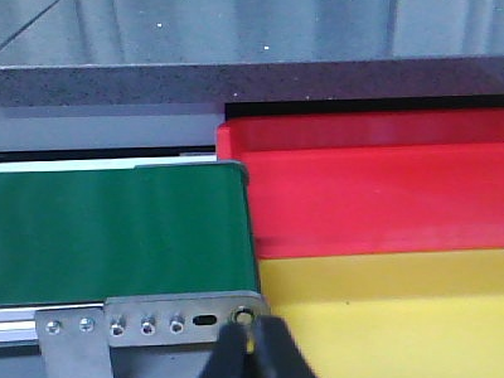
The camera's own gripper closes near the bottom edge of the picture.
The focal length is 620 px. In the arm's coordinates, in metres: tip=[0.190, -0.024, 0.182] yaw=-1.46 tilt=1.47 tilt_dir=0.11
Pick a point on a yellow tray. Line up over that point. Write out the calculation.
Yellow tray: pixel (495, 368)
Going straight down, the gripper lands: below the picture
Gap right in the picture ≈ 0.131 m
Gap up in the picture ≈ 0.184 m
Picture right, in the arm's axes = (cos(yaw), sin(yaw)) = (cos(-1.46), sin(-1.46)) = (0.111, -0.994)
Picture up, in the arm's axes = (-sin(yaw), cos(yaw)) = (0.994, 0.111)
Move = gap right × picture right + gap up × picture up = 0.131 × (0.111, -0.994) + 0.184 × (0.994, 0.111) = (0.197, -0.110) m
New position = tip + move = (0.190, -0.024) + (0.197, -0.110) = (0.387, -0.134) m
Length of the move = √(0.197² + (-0.110)²) = 0.226 m
Lined up before moving (within 0.02 m)? 0.226 ≥ 0.02, so no
